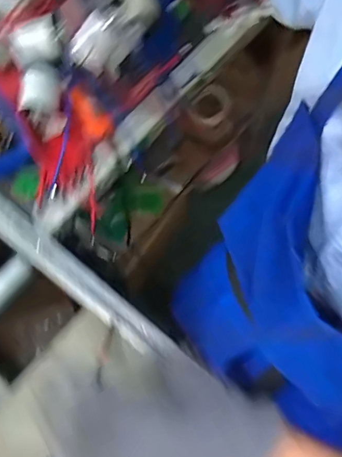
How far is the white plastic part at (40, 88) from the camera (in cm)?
66.5
